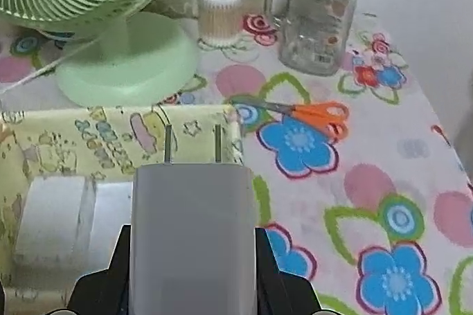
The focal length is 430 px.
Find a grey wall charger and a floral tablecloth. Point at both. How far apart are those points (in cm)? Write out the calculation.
Grey wall charger: at (193, 282), depth ≈ 8.3 cm
Floral tablecloth: at (390, 199), depth ≈ 37.2 cm
Difference across the image ≈ 19.1 cm
Depth difference = 37.2 - 8.3 = 28.9 cm
Distance = sqrt(difference across the image^2 + depth difference^2) = sqrt(19.1^2 + 28.9^2) = 34.6 cm
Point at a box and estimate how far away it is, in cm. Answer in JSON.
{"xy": [58, 213], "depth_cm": 33.2}
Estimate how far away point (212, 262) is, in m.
0.085
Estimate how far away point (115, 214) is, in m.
0.363
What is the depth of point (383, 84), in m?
0.478
